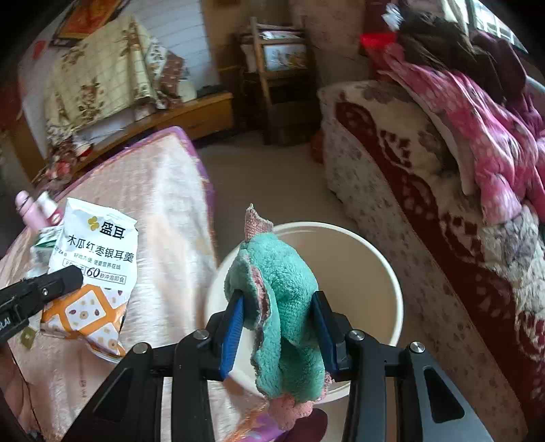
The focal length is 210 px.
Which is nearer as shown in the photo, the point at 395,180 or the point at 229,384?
the point at 229,384

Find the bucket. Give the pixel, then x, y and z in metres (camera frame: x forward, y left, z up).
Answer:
(382,271), at (0.269, -0.153, -0.045)

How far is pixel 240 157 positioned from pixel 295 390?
1.34m

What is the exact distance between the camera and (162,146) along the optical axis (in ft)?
1.54

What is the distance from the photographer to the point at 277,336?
9.4 cm

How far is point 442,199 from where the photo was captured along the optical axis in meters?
0.30

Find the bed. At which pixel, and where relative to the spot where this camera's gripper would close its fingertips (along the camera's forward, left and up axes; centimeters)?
(164, 190), offset (21.2, 20.7, 12.7)

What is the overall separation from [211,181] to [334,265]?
98.5cm

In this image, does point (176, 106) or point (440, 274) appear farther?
point (176, 106)

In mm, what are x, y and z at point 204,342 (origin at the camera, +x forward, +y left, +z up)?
(71, 27, -40)

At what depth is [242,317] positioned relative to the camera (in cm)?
10.3

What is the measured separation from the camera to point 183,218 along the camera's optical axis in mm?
390

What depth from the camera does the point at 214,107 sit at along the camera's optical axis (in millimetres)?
1122

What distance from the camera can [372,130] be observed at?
425 mm

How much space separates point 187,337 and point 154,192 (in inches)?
12.77

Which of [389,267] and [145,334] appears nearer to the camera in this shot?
[145,334]

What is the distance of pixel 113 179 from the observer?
0.41 meters

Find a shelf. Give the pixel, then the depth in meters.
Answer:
(272, 76), 0.970 meters

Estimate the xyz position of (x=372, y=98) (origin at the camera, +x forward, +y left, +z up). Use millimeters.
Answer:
(402, -246, 361)

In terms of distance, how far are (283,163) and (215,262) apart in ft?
2.65

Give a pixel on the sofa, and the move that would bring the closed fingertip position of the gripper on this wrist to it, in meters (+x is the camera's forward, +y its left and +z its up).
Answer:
[391, 142], offset (0.259, -0.265, 0.258)
